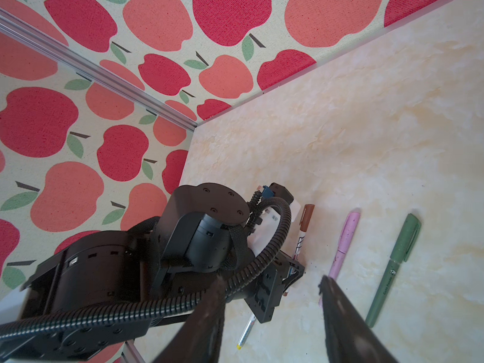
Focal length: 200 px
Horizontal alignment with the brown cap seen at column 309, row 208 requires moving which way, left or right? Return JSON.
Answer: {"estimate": "right"}
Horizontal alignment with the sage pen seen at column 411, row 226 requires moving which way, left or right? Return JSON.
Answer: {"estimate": "right"}
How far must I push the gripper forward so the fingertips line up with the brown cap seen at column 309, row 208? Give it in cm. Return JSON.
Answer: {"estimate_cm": 22.6}
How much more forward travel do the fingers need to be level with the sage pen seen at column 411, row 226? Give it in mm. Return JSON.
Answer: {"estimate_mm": 130}
